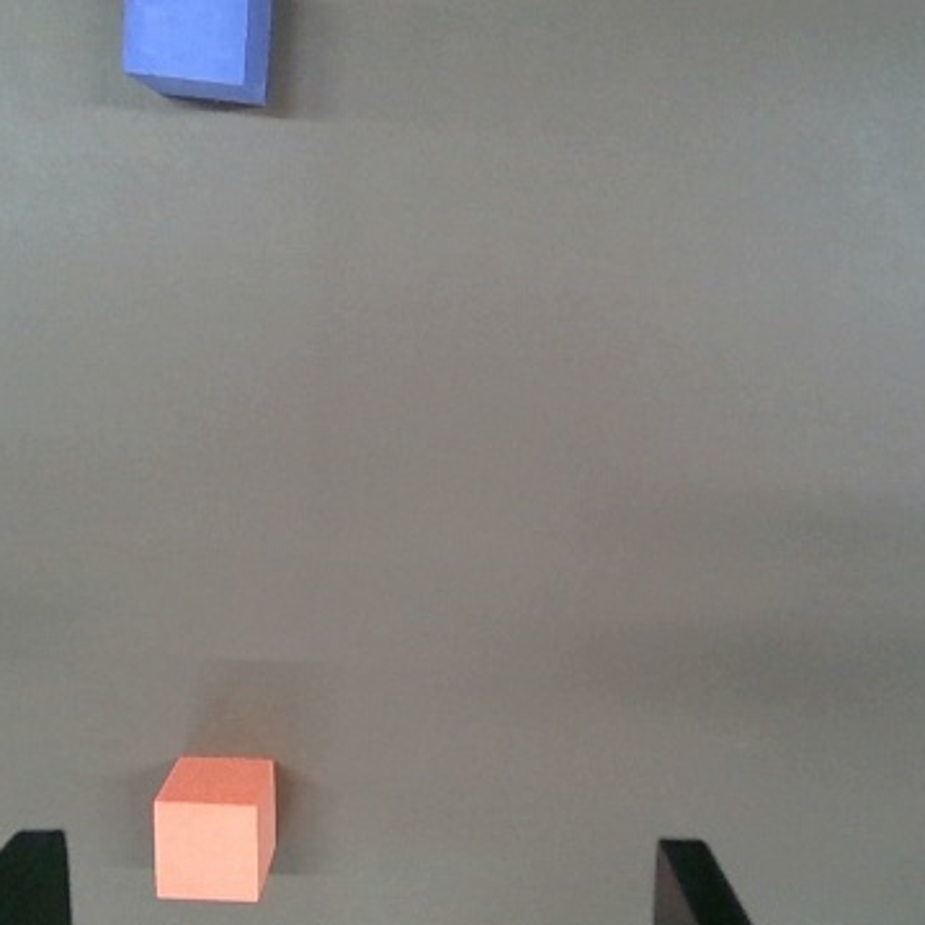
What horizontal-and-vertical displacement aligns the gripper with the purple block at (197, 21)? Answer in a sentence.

The horizontal and vertical correction to target the purple block at (197, 21) is 10.2 centimeters to the left and 25.0 centimeters up.

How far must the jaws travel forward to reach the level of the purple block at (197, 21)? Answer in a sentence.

Only counting the approach direction, the purple block at (197, 21) is forward of the fingertip plane by 34.9 centimeters.

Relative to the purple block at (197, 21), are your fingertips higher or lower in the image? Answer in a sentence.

In the image, the fingertips appear lower than the purple block at (197, 21).

